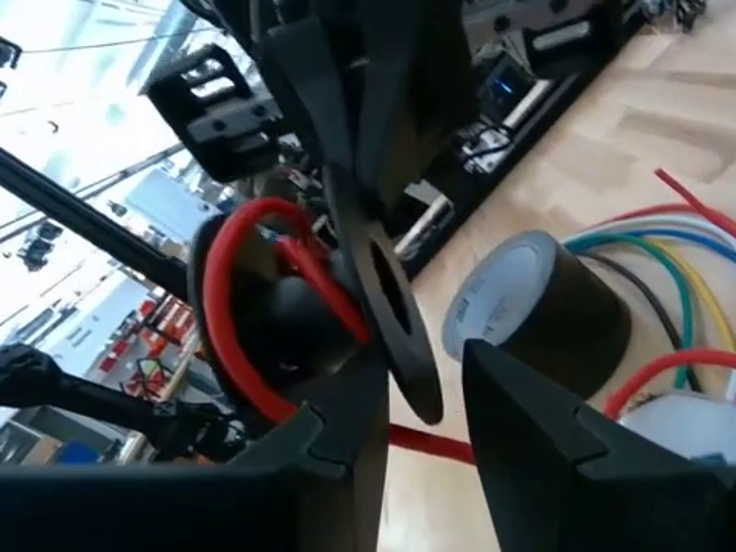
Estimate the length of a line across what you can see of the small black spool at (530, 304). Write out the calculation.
True span ≈ 12.1 cm
Edge pixels: (463, 284), (629, 335)
Span in the image = sqrt((629 - 463)^2 + (335 - 284)^2) = 174 px
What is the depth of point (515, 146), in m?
0.648
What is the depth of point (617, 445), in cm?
6.1
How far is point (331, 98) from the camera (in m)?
0.159
